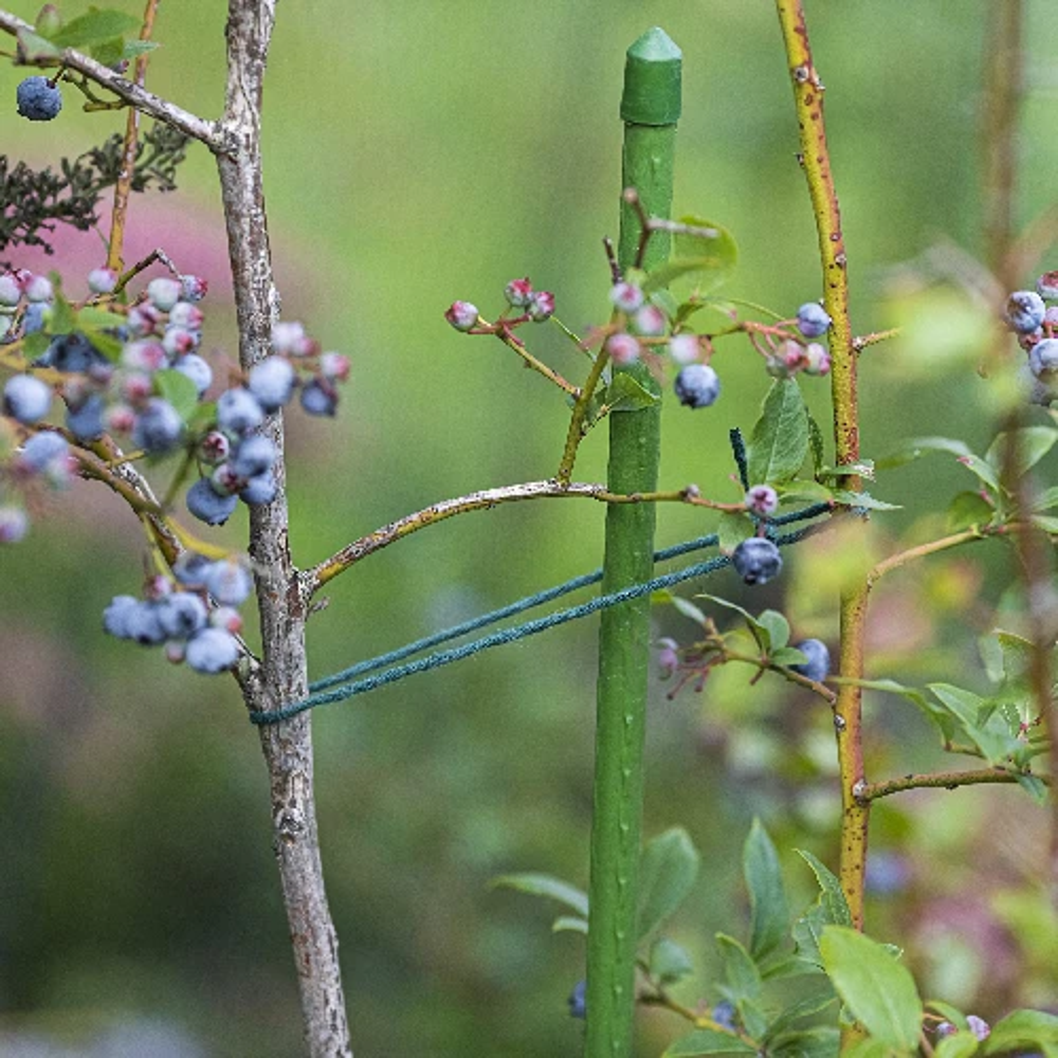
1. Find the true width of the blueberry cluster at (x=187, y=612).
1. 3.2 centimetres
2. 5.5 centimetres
1
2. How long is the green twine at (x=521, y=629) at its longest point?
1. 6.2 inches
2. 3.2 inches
1
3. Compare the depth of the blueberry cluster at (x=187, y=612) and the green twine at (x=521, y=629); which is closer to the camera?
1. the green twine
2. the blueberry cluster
2
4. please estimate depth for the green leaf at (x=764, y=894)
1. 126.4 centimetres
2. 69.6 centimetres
2
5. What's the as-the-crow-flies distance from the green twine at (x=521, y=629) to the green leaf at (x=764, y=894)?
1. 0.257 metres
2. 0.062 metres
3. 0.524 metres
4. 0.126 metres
4
